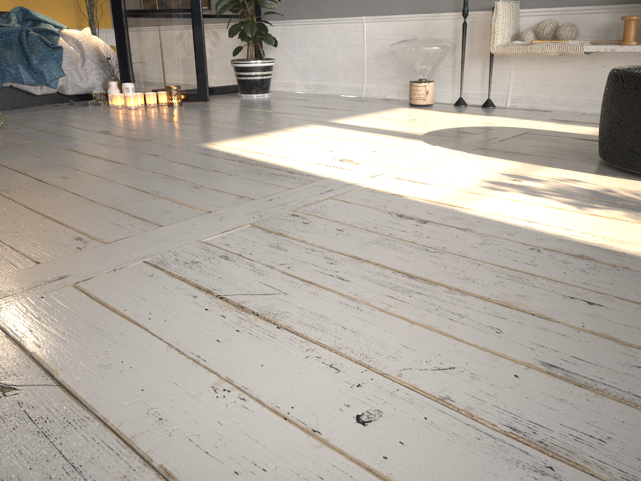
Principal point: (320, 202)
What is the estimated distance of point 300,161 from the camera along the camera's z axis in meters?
2.17

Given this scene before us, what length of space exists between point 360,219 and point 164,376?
2.56 feet

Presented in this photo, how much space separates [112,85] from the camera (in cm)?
401

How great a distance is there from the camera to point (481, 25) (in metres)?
3.60

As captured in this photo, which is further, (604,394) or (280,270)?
(280,270)

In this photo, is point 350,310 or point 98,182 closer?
point 350,310

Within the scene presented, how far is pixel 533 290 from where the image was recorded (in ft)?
3.44

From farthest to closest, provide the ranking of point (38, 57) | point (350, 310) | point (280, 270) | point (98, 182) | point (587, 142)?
point (38, 57) → point (587, 142) → point (98, 182) → point (280, 270) → point (350, 310)

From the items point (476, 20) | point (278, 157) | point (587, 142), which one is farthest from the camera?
point (476, 20)

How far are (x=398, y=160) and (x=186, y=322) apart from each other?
1.35 m

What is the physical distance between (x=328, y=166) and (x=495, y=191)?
0.64m

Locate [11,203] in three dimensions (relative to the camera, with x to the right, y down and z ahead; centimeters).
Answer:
(-95, 0, 170)

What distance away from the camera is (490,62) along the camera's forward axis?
3496 mm

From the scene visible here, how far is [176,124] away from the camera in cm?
317

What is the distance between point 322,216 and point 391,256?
33 centimetres

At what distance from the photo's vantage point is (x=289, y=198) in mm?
1676

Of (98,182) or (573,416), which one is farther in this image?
(98,182)

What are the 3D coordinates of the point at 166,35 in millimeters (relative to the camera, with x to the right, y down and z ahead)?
(-1119, -1217, 4033)

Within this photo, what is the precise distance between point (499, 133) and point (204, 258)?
1.88 metres

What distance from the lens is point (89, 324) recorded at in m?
0.96

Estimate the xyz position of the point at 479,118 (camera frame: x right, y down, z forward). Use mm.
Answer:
(896, -474, 3127)

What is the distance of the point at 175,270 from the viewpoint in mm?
1179

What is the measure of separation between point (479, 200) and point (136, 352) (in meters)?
1.09
